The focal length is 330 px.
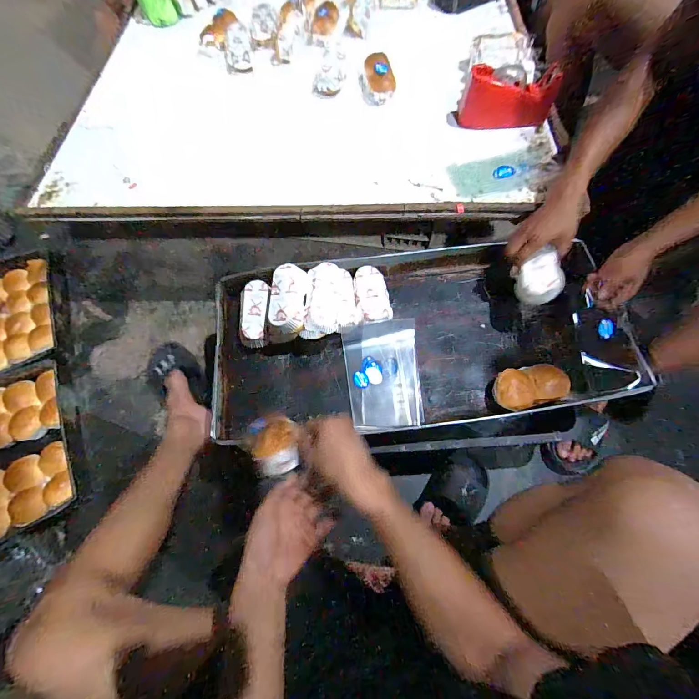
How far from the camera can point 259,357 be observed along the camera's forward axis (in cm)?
70.5

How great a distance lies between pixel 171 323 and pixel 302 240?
455mm

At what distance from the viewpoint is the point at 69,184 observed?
0.754 metres

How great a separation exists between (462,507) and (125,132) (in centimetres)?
118.9

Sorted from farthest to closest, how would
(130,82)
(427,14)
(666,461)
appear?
(427,14), (130,82), (666,461)

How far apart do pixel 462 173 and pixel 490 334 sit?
0.383m

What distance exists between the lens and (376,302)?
696 mm

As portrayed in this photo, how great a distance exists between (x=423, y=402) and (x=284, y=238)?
0.673 meters

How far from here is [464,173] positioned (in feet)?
2.534

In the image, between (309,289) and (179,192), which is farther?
(179,192)

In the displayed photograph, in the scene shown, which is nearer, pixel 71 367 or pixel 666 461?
pixel 666 461

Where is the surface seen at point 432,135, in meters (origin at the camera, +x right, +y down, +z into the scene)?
(0.205, -0.532, 0.823)

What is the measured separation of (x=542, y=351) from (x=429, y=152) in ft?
1.761

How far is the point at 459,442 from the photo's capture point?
71.4 cm

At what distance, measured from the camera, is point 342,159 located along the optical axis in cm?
78.9

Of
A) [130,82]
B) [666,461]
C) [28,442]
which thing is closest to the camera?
[666,461]

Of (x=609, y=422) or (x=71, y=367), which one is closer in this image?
(x=609, y=422)

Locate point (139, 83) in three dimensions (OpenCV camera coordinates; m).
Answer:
(-0.575, -0.729, 0.909)

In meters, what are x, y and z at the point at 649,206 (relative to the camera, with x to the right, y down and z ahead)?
(0.534, -0.254, 0.589)

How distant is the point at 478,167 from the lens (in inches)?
30.69

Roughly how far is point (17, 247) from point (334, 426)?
4.306 feet

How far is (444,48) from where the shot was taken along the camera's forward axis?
98.6 cm

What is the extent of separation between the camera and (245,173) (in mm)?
782
